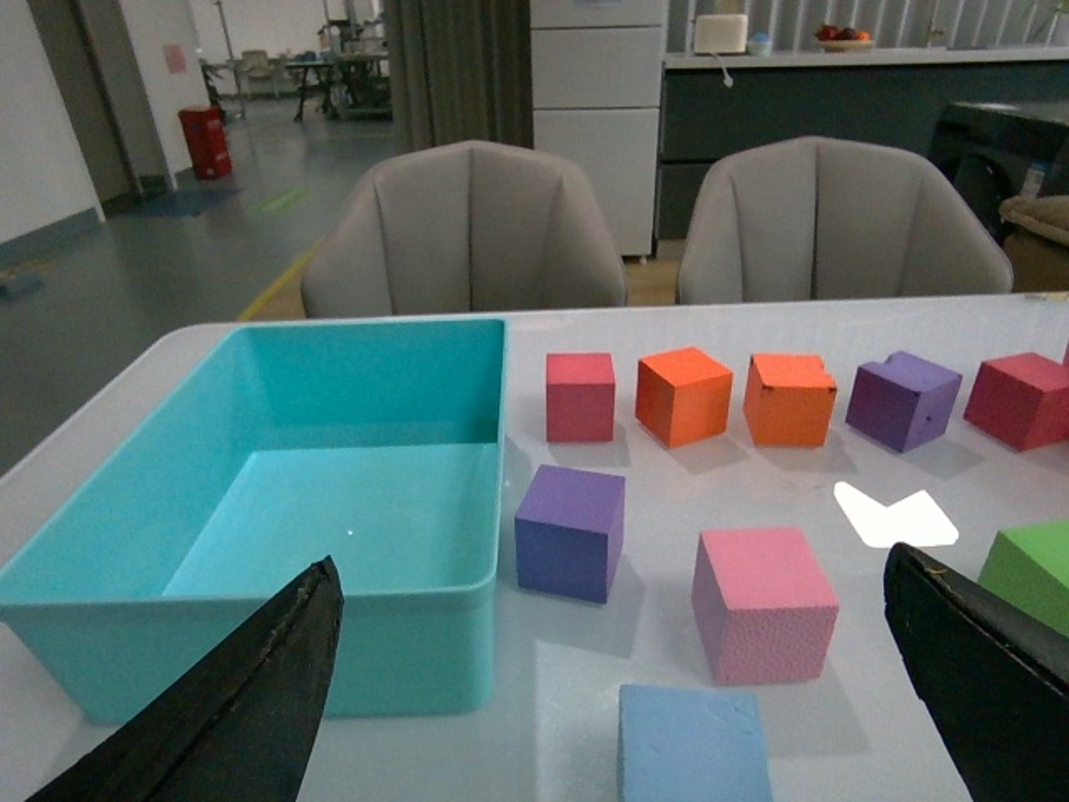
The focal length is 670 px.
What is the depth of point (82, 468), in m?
0.57
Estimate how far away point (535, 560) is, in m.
0.42
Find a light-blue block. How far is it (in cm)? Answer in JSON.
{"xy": [694, 746], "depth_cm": 27.5}
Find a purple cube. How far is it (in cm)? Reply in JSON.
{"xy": [568, 532], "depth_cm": 39.6}
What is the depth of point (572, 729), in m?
0.35
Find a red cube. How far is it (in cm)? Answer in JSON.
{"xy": [1018, 400], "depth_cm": 54.9}
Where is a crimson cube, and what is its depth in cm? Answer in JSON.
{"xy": [580, 396], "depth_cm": 56.0}
